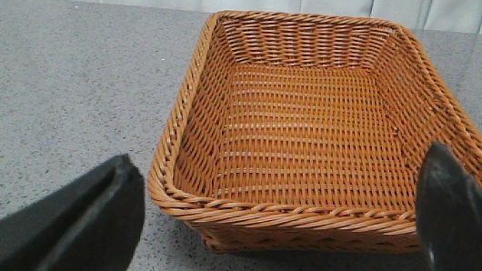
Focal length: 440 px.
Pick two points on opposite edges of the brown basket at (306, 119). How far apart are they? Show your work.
Actual size ≈ 24.1 cm
Edge pixels: (164, 131), (477, 131)
Size in the image = 477 − 164 = 313 px
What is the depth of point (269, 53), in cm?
54.7
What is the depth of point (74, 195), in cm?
7.9
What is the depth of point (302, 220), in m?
0.256
